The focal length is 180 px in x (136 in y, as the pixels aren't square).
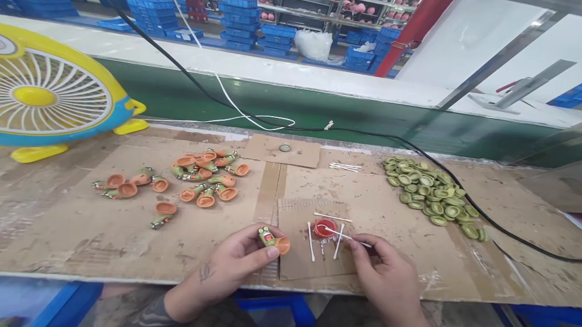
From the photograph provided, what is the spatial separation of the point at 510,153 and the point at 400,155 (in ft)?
1.66

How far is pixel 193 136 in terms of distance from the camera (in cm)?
47.5

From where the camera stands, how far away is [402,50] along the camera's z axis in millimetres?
1389

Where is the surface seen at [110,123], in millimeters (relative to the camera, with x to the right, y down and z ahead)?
(-406, -120, 399)

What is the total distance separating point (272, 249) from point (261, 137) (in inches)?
13.73

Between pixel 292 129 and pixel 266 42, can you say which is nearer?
pixel 292 129

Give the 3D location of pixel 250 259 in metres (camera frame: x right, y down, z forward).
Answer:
(-0.050, 0.155, 0.237)

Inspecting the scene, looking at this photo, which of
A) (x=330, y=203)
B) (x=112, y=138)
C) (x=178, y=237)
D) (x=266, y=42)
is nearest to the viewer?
(x=178, y=237)

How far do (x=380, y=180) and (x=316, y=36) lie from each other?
11.498 feet

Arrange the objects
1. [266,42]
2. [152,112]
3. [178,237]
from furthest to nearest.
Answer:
1. [266,42]
2. [152,112]
3. [178,237]

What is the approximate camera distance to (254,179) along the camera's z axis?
16.15 inches

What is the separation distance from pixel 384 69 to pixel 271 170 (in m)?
1.84

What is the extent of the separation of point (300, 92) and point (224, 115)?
1.249 ft

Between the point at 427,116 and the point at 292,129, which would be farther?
the point at 427,116

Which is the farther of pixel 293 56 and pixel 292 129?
pixel 293 56

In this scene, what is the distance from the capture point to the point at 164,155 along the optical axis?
1.373 ft

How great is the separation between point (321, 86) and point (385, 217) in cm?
76.6

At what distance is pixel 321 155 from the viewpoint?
0.49 metres

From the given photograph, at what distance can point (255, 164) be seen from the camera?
0.43 m

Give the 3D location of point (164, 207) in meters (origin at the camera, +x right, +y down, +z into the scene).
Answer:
(-0.225, 0.101, 0.333)

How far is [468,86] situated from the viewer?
73.0 cm

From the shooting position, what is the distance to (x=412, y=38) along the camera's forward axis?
53.12 inches

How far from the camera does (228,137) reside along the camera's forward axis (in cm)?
49.0
